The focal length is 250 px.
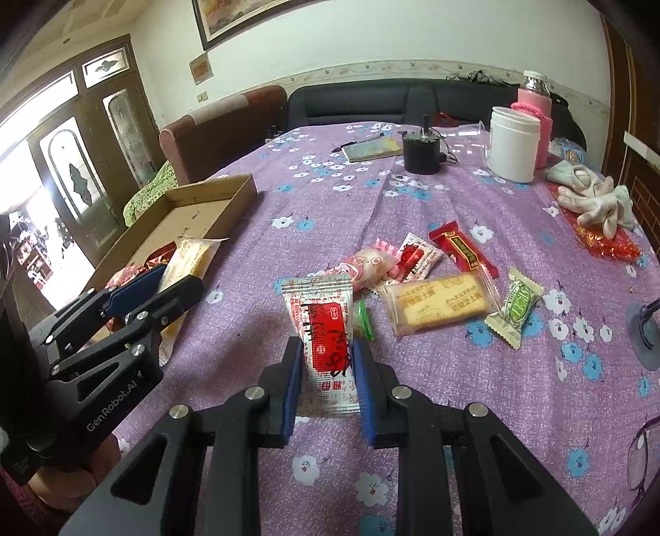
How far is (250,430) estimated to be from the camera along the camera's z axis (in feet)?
0.200

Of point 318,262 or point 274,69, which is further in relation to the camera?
point 274,69

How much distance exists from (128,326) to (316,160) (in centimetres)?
43.7

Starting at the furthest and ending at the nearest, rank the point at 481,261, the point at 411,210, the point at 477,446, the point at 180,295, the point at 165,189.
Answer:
1. the point at 165,189
2. the point at 411,210
3. the point at 481,261
4. the point at 180,295
5. the point at 477,446

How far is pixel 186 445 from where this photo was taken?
52mm

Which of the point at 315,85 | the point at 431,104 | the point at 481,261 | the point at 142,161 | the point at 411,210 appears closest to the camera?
the point at 481,261

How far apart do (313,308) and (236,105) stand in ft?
5.492

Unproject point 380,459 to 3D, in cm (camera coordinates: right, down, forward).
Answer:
(3.1, 10.5, 11.6)

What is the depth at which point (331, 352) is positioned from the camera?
0.113 metres

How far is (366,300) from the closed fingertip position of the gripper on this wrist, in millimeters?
78

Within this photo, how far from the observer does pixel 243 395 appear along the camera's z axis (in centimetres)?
7.5

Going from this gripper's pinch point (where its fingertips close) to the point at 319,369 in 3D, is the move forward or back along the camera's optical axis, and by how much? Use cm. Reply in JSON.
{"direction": "back", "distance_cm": 1.9}

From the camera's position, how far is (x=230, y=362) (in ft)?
0.590

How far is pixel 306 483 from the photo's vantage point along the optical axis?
111 millimetres

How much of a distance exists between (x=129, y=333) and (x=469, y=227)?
0.291m

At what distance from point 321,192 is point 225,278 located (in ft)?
0.563

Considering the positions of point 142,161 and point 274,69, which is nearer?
point 274,69

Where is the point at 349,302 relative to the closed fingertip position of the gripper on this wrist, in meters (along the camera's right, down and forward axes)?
(0.010, -0.023, 0.002)

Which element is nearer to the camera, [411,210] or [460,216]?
[460,216]

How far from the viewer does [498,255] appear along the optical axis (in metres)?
0.198

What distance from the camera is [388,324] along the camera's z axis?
7.10 inches

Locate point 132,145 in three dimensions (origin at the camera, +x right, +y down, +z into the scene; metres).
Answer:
(-2.418, -1.636, 2.120)

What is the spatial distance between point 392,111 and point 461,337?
1418 mm

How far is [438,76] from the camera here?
105.5cm

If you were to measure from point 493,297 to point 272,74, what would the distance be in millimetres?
2160

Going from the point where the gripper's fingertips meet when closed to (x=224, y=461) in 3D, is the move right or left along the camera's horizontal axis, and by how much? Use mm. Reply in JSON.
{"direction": "left", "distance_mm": 27}

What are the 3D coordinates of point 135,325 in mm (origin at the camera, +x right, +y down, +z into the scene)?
(-94, 23, 96)
